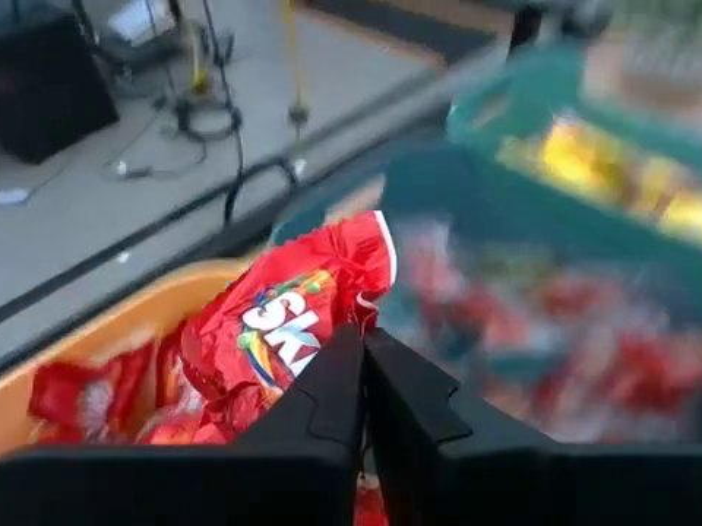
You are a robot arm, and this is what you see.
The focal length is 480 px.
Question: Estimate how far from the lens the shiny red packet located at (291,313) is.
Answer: ~11.1 centimetres

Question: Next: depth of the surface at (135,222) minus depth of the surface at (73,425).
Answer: ~147.6 centimetres

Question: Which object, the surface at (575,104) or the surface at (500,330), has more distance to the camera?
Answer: The surface at (575,104)

